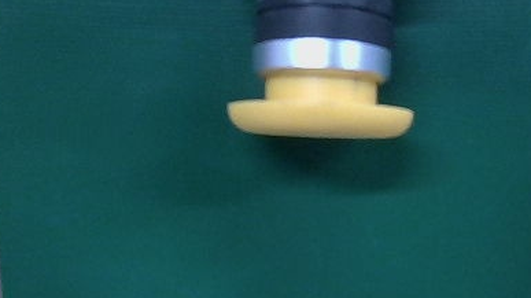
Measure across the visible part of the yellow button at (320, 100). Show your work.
Real size ≈ 1.3 cm
Endpoints: (320, 70), (320, 136)
Size in the image = 136 - 70 = 66 px
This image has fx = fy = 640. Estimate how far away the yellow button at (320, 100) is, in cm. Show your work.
Depth = focal length · real size / size in the image = 640 · 1.3 / 66 = 12.6 cm
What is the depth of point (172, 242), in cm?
15.5
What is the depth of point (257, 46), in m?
0.136
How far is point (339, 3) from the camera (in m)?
0.126
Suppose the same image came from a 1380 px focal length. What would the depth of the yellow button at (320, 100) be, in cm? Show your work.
Depth = focal length · real size / size in the image = 1380 · 1.3 / 66 = 27.2 cm
